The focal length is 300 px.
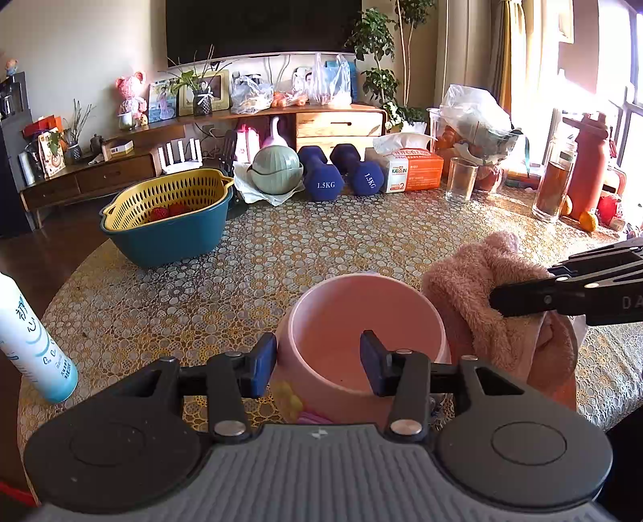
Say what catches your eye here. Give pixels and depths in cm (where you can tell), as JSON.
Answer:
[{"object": "white bottle", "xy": [28, 341]}, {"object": "pink bowl", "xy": [362, 321], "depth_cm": 18.4}, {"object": "green bowl", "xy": [277, 169], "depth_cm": 48.0}, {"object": "yellow strainer", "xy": [169, 217]}, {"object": "orange tissue pack", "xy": [414, 171], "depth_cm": 51.8}, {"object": "fluffy pink cloth", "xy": [482, 289], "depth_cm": 16.3}]

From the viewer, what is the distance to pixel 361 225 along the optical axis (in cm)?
44.0

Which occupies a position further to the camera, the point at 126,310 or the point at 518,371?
the point at 126,310

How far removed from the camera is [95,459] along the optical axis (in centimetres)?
4.0

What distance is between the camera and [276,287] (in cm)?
33.0

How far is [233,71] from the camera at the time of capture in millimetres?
1546

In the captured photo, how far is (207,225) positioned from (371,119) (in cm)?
156.6

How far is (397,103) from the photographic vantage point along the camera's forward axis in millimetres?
1673

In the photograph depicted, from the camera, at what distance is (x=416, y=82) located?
1597mm

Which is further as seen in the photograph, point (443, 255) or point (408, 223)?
point (408, 223)

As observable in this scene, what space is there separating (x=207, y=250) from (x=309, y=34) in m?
1.721

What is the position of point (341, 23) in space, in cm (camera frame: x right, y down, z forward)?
(13.8, -147.1, 136.0)

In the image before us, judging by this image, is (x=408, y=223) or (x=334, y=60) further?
(x=334, y=60)

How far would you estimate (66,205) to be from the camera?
5.350 ft

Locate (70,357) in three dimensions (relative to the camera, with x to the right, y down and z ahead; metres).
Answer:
(-0.268, 0.097, 0.231)

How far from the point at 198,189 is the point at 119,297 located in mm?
212

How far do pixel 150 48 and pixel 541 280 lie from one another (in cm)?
221.7

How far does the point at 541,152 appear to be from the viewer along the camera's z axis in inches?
56.65
